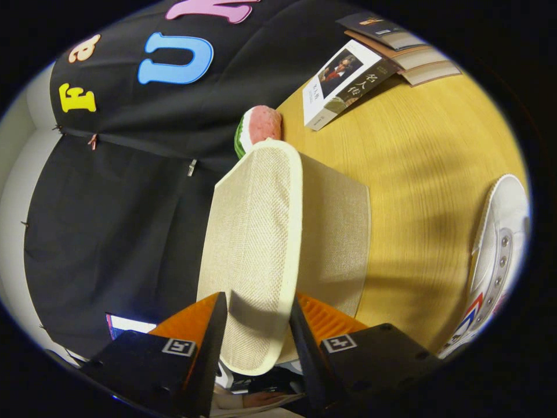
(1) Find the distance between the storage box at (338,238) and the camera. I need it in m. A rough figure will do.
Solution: About 0.20 metres.
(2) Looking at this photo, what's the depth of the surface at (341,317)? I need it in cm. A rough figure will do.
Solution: About 9 centimetres.
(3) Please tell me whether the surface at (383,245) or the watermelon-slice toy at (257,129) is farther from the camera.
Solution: The watermelon-slice toy at (257,129).
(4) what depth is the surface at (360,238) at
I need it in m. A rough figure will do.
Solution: About 0.23 metres.
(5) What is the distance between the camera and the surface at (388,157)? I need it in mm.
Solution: About 247 millimetres.
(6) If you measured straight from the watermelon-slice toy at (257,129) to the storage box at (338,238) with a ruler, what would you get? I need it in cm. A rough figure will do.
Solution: About 43 centimetres.
